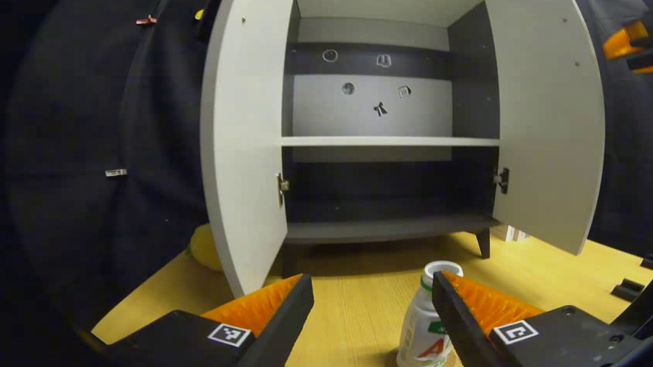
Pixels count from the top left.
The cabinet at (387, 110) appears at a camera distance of 690 millimetres.
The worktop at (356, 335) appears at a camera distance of 342 millimetres.
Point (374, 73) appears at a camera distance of 663 millimetres.
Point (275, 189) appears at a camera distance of 417 millimetres.
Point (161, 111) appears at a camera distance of 800 millimetres.
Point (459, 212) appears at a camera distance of 544 millimetres.
